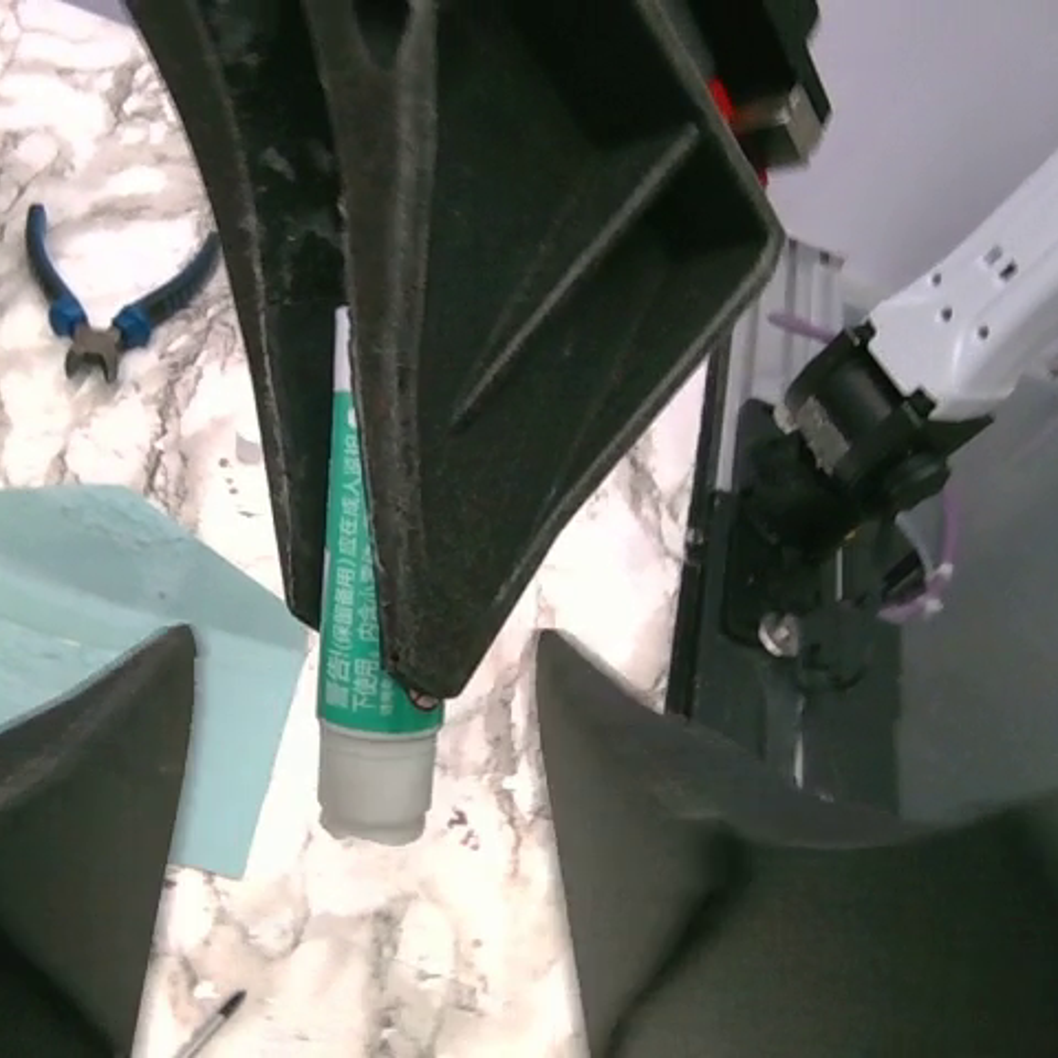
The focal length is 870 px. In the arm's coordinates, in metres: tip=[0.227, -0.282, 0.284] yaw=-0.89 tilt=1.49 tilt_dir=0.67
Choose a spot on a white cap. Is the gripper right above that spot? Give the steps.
White cap: at (371, 772)
Where the gripper would land: (365, 649)
Gap right in the image ~ -0.001 m
Gap up in the image ~ -0.026 m
Image right, in the arm's axes = (cos(yaw), sin(yaw)) = (cos(-0.89), sin(-0.89)) = (0.629, -0.777)
Image up, in the arm's axes = (-sin(yaw), cos(yaw)) = (0.777, 0.629)
Move = gap right * image right + gap up * image up = -0.001 * (0.629, -0.777) + (-0.026) * (0.777, 0.629) = (-0.021, -0.016) m
Target = tip + move = (0.227, -0.282) + (-0.021, -0.016) = (0.206, -0.298) m
Distance to move = sqrt((-0.021)**2 + (-0.016)**2) = 0.026 m
Lined up (within 0.02 m)? 0.026 >= 0.02, so no
